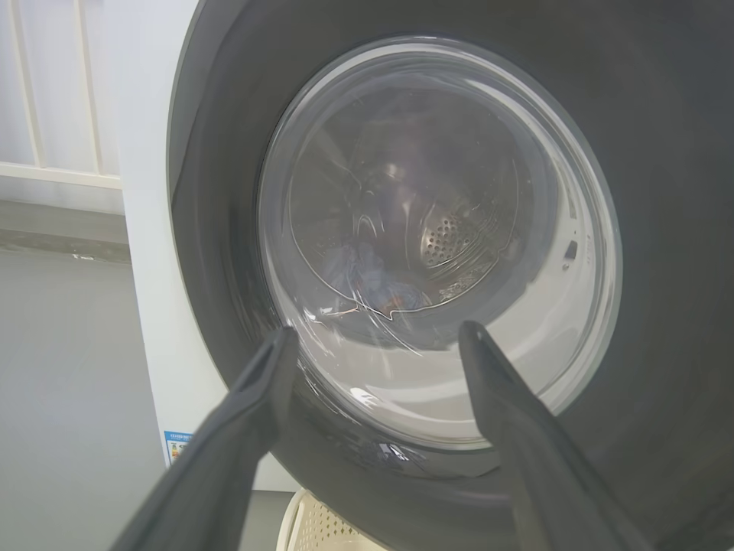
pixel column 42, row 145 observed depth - 39 in.
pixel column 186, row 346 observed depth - 18 in.
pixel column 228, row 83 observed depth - 12 in.
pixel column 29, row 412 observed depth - 23 in.
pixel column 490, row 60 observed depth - 12 in.
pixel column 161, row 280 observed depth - 16 in.
